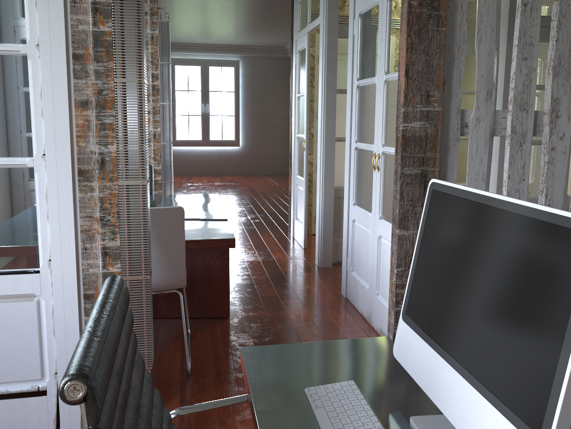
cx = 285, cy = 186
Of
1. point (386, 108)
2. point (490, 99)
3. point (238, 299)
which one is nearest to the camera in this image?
point (490, 99)

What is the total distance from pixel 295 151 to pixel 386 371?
14.2ft

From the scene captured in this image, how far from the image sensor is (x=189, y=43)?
11.1m

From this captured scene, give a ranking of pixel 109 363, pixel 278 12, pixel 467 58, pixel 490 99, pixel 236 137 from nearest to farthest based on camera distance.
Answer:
pixel 109 363, pixel 490 99, pixel 467 58, pixel 278 12, pixel 236 137

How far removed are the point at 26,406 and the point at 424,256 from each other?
186cm

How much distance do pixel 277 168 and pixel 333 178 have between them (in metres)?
7.59

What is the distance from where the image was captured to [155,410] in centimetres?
102

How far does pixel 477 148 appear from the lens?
7.26 ft

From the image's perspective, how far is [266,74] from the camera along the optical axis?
38.2 ft

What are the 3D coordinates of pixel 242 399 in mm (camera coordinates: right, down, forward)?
(-102, 510, 1186)

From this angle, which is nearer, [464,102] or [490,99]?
[490,99]

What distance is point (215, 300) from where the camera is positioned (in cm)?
333

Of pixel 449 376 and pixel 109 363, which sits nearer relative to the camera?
pixel 109 363

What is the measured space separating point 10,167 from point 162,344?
1484mm

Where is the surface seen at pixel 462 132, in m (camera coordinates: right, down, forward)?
(0.79, -0.24, 2.21)

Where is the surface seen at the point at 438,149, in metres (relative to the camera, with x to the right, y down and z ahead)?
(0.66, -0.16, 2.13)

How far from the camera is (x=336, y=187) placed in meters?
4.56

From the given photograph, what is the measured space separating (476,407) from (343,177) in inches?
149

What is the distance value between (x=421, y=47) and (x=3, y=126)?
170 cm

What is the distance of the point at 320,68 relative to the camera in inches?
171

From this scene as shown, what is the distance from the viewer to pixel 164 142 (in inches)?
197

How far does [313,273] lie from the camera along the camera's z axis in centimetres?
434

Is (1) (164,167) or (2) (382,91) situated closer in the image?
(2) (382,91)
